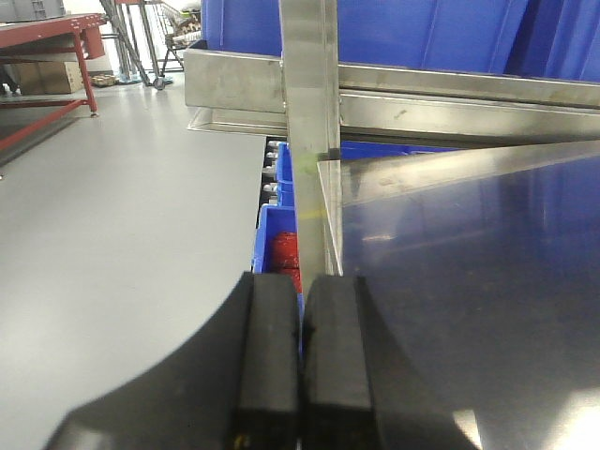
Find the depth of the point at [388, 59]. Use centimetres.
66.7 centimetres
I'd like the distance from the camera to the point at [412, 114]. Use centimetres.
56.9 centimetres
How much distance separates the camera from the point at [303, 325]? Use centimetres.
9.6 centimetres
Now determine: the point at [82, 237] or the point at [417, 262], which is farther from the camera?
the point at [82, 237]
i need the depth for the point at [573, 342]
Use centimetres.
29.1 centimetres
How far does the camera sit from the point at [572, 108]? Use centimetres.
59.8 centimetres
